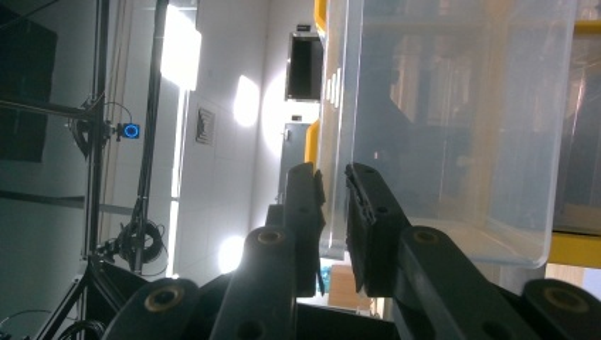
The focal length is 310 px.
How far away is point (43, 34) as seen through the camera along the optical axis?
2034 millimetres

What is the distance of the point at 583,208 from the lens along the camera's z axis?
0.581ft

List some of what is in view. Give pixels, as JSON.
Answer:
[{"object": "drawer", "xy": [452, 128]}]

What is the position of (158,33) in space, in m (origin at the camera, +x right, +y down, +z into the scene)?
(-0.768, -0.737, 1.642)

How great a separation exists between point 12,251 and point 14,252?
0.021 meters

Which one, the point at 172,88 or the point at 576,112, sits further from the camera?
the point at 172,88

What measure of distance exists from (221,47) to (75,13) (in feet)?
4.589

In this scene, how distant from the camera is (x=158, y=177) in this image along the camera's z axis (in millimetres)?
2496

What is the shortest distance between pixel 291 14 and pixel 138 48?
240.0cm

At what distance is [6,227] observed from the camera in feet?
6.499

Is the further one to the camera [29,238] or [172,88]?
[172,88]

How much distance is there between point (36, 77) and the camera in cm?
199.7

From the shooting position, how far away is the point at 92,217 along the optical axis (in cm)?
127.5

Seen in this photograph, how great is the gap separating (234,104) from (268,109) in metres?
0.526

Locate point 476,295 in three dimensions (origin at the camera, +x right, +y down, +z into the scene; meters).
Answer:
(0.032, 0.023, 0.056)

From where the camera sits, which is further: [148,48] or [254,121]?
[254,121]

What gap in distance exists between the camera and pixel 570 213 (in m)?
0.178

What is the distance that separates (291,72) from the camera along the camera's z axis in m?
3.526
